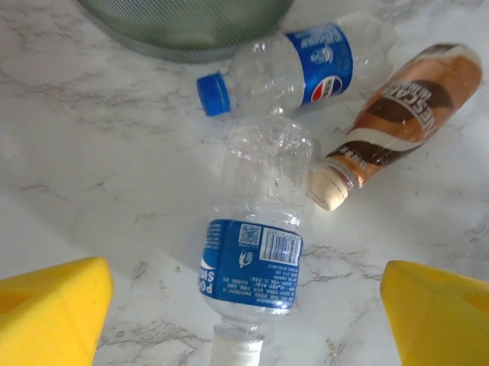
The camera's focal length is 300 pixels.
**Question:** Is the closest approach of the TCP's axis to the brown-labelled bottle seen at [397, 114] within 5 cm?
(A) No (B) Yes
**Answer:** A

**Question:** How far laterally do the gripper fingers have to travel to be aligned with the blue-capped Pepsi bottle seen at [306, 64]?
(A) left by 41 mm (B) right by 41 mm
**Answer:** B

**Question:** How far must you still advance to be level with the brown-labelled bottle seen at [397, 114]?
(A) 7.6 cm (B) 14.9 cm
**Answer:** B

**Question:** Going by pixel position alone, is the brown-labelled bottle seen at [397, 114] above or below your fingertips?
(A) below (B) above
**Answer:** B

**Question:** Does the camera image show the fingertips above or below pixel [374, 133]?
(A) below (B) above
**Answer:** A

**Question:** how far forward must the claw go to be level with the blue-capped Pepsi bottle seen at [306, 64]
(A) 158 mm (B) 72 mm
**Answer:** A

